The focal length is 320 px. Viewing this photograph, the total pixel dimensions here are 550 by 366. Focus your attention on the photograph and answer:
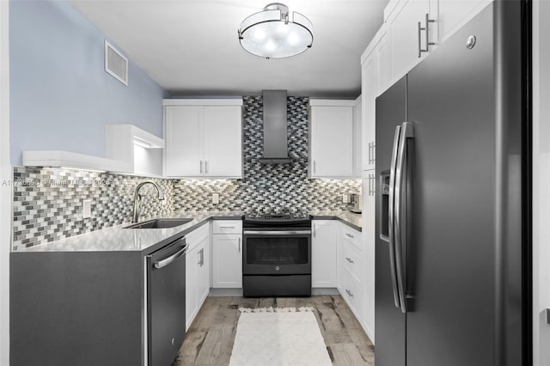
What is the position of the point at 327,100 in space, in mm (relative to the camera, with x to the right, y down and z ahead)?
(652, -1012, 3912)

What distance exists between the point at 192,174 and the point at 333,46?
2.20 metres

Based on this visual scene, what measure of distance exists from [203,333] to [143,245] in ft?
4.35

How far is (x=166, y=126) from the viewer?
390 cm

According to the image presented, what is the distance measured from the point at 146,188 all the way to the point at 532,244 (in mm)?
3338

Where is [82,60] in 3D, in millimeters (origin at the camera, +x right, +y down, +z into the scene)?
(-1333, -850, 2201)

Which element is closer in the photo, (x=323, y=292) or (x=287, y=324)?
(x=287, y=324)

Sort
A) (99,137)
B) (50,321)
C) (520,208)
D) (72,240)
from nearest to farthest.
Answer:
(520,208), (50,321), (72,240), (99,137)

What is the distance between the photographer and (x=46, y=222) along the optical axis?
1.87m

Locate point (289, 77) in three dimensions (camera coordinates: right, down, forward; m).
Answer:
(0.16, -1.16, 3.50)

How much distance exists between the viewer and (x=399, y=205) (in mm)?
1135

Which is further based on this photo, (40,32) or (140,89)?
(140,89)

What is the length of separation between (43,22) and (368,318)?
2968 mm

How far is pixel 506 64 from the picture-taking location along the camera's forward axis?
75 cm

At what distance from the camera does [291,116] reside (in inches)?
168

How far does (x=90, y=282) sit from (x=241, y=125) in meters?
2.65

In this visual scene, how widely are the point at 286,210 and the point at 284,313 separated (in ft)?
4.71

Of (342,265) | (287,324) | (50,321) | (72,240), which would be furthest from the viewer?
(342,265)

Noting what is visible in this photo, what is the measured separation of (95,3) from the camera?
2.07 metres

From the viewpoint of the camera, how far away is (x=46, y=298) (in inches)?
63.6

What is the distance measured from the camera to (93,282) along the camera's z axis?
1645mm

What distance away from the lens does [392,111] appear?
4.43 ft
